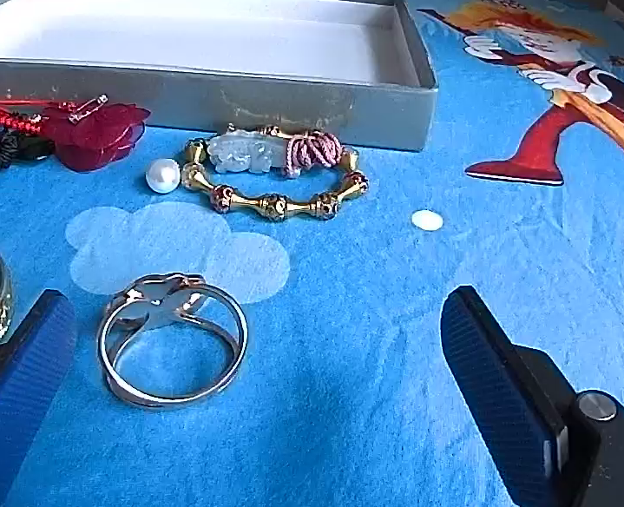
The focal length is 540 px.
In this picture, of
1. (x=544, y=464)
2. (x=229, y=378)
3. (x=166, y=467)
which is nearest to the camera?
(x=544, y=464)

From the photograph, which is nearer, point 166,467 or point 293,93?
point 166,467

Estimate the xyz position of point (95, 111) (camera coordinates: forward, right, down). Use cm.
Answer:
(21.2, -9.3, -6.0)

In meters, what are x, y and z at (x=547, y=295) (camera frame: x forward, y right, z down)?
(0.185, 0.087, 0.018)

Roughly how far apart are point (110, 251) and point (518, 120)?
0.754 feet

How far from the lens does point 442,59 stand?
34.5 cm

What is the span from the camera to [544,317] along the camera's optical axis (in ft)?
0.58

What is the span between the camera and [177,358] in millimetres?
154

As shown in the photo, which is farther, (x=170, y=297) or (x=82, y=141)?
(x=82, y=141)

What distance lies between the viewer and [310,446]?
0.450 ft

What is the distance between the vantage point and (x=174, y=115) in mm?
239

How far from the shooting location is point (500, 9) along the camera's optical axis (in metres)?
0.47

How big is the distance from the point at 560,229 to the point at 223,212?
14.2cm

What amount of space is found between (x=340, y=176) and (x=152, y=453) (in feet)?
0.47

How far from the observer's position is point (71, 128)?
0.21 metres

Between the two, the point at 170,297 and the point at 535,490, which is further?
the point at 170,297

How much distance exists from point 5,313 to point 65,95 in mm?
128

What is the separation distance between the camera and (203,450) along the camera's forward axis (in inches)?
5.25

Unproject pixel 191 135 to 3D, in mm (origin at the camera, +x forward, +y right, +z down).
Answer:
(243, -57, -55)

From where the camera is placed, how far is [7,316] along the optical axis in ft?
0.50

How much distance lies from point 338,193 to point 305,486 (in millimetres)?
119

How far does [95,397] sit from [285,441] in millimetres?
54

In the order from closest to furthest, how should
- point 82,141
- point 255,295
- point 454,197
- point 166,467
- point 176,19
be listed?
point 166,467 → point 255,295 → point 82,141 → point 454,197 → point 176,19
